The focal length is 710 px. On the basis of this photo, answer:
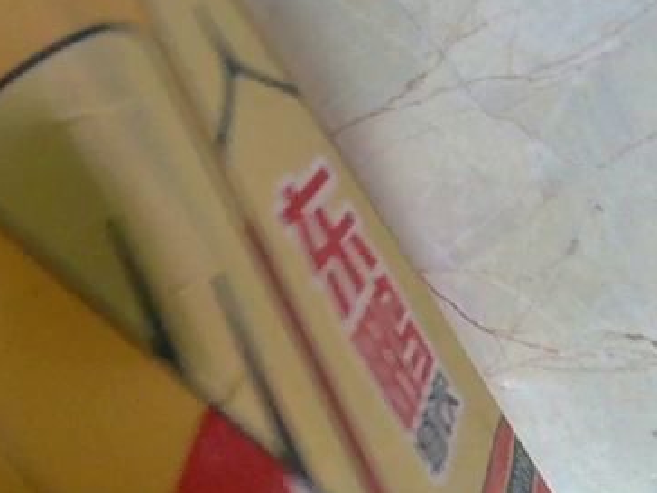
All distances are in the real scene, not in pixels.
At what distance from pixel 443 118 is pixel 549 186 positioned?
20 mm

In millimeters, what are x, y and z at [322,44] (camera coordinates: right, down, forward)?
(-1, -29, 106)

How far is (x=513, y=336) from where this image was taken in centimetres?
12.0

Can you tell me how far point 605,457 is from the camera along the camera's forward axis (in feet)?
0.418

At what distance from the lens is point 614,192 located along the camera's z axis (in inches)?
4.48

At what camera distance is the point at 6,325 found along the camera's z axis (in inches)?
2.27

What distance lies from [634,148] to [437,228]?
3.0 centimetres

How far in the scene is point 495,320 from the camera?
0.392ft

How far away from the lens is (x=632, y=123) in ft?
0.364

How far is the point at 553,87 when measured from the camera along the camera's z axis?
10.9 cm

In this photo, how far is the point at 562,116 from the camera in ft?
0.362

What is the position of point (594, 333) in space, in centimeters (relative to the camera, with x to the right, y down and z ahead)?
(4.3, 1.4, 12.0)

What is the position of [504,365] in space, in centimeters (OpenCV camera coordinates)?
(2.9, 2.0, 12.2)

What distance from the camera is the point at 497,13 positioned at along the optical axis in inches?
4.18
